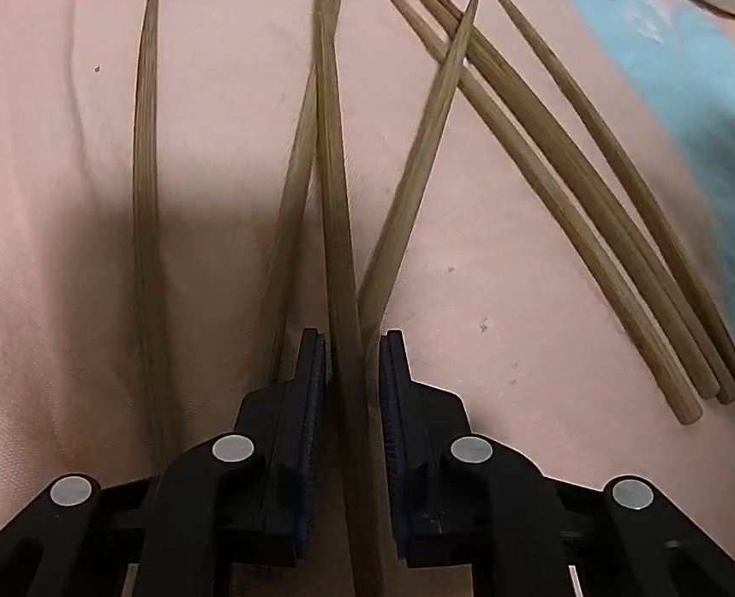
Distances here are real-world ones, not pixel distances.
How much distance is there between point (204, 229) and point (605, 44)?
0.781ft

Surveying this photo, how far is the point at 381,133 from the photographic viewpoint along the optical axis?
0.176m

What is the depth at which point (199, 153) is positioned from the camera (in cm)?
15.5

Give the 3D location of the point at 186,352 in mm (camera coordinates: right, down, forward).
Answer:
(-45, 14, 126)

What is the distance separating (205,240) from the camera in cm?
14.2

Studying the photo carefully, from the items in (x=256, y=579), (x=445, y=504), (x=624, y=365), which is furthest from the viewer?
(x=624, y=365)

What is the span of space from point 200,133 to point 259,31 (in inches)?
2.48

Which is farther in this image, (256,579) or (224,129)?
(224,129)

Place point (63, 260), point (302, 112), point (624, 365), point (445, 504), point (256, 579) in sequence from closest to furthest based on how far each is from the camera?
point (445, 504)
point (256, 579)
point (63, 260)
point (624, 365)
point (302, 112)

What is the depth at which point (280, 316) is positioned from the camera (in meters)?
0.135

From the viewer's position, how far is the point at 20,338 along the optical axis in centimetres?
11.6

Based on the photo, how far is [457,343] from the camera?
0.470ft

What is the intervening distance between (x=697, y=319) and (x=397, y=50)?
0.522 ft

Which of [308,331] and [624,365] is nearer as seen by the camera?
[308,331]

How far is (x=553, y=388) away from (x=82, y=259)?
0.135 metres

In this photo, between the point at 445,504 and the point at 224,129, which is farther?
the point at 224,129

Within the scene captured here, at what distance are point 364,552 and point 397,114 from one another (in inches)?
5.64

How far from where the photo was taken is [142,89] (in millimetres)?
160

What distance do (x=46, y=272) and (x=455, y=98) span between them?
15.7 cm

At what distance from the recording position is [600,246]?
0.544 ft

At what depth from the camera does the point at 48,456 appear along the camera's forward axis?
0.105 metres

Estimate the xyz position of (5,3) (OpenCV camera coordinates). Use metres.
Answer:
(-0.167, -0.127, 0.171)

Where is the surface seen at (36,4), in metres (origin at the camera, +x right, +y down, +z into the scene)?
(-0.149, -0.125, 0.174)
